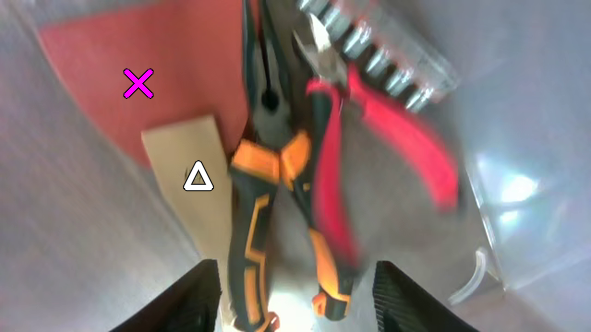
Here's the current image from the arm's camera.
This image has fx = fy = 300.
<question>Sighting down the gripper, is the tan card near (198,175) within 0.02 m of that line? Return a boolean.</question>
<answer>False</answer>
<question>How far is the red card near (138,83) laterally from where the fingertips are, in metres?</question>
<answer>Left by 0.071 m.</answer>
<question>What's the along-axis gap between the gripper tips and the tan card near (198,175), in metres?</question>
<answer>Approximately 0.053 m.</answer>
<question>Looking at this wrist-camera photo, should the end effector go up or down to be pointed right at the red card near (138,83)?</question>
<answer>Up.</answer>
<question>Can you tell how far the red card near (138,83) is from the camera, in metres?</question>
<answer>Approximately 0.136 m.</answer>
